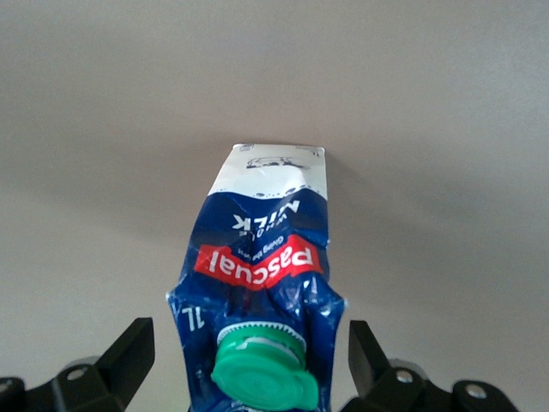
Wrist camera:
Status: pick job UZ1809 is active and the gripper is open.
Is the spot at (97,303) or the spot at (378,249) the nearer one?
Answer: The spot at (378,249)
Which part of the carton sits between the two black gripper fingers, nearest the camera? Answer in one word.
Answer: Cap
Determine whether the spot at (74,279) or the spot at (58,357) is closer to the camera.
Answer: The spot at (74,279)
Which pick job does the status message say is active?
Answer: UZ1809
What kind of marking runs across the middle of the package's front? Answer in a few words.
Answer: Red banner with white lettering
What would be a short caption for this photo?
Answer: Crumpled carton between gripper fingers
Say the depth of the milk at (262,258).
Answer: 135 mm
